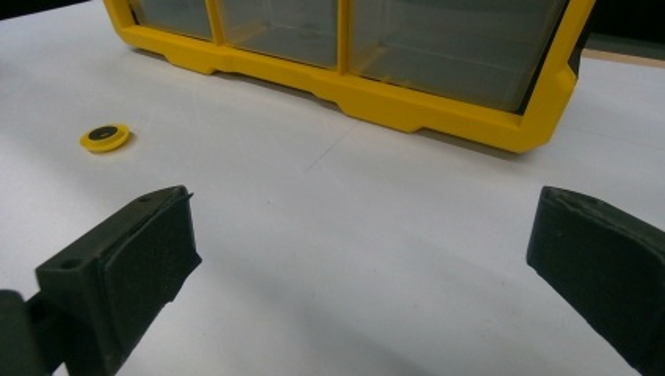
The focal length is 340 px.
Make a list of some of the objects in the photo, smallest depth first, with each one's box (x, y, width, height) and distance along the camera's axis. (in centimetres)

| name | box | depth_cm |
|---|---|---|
| yellow storage organizer box | [105, 0, 489, 152] | 19.0 |
| yellow round cap | [80, 124, 50, 28] | 21.5 |

